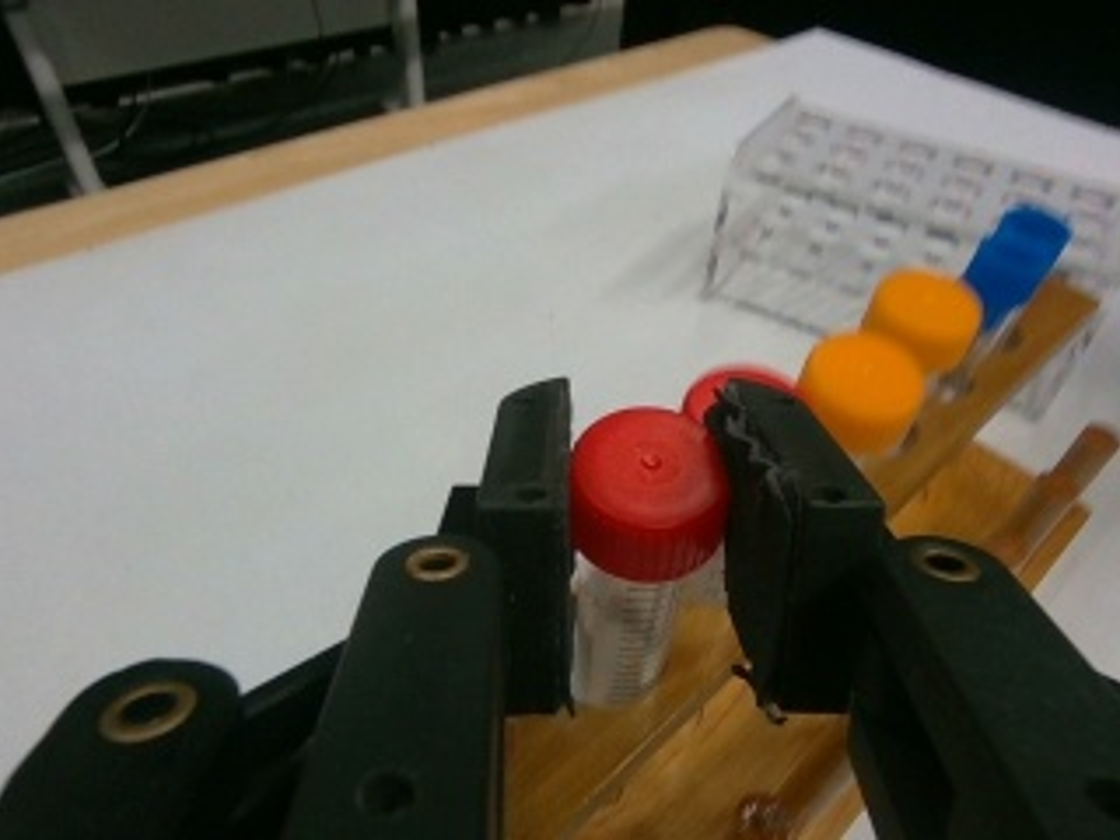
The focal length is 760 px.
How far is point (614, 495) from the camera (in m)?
0.093
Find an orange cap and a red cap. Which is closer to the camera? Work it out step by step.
Orange cap: at (859, 390), depth: about 13.0 cm
Red cap: at (649, 488), depth: about 9.3 cm
Comparison: 9.3 < 13.0
Answer: red cap
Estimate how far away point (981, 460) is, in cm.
27.4
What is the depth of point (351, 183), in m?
0.435
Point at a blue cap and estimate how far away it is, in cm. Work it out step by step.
Position in the image: (1020, 253)
Edges: (983, 240), (1036, 285)
Size in pixels = sqrt((1036 - 983)^2 + (285 - 240)^2) = 70 px
True size: about 1.5 cm
Distance from the camera = focal length * true size / size in pixels = 760 * 1.5 / 70 = 16.3 cm
